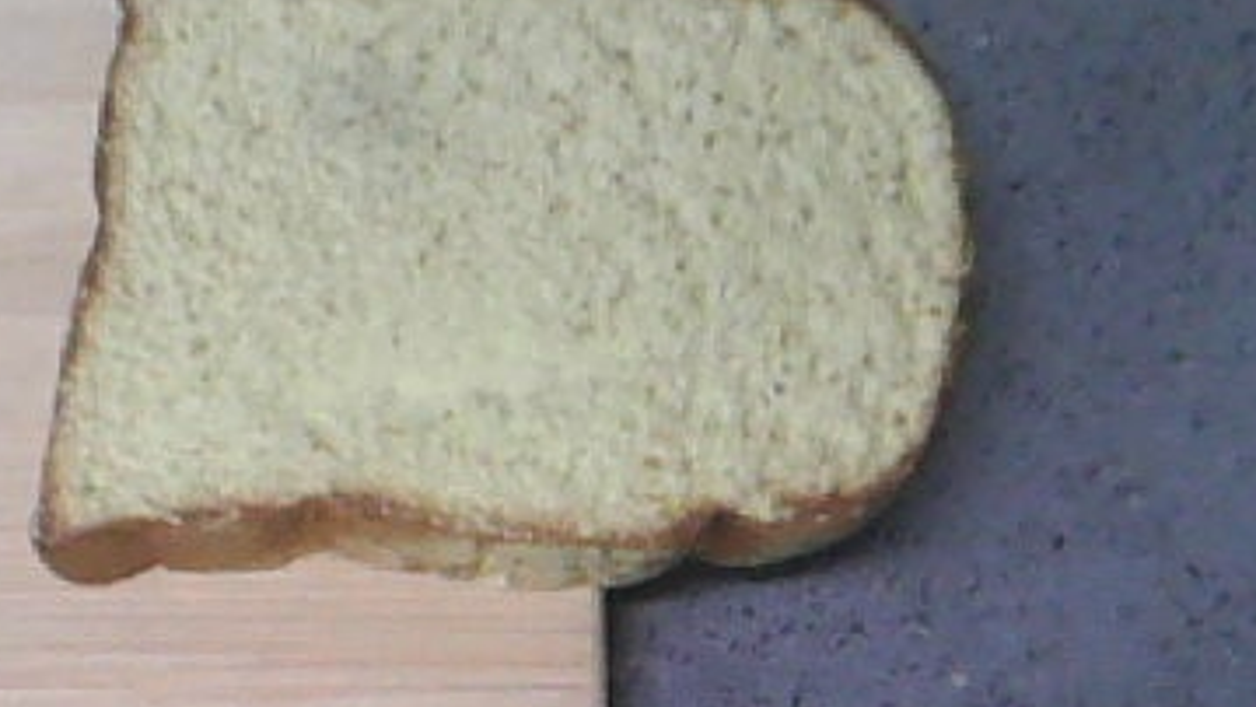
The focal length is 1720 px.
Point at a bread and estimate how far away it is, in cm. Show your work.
Location: (526, 264)
Edge pixels: (89, 262), (960, 275)
Size in pixels = sqrt((960 - 89)^2 + (275 - 262)^2) = 871 px
True size ≈ 13.7 cm
Depth = focal length * true size / size in pixels = 1720 * 13.7 / 871 = 27.1 cm
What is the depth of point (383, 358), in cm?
26.8
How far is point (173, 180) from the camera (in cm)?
28.6
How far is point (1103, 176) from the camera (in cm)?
30.4
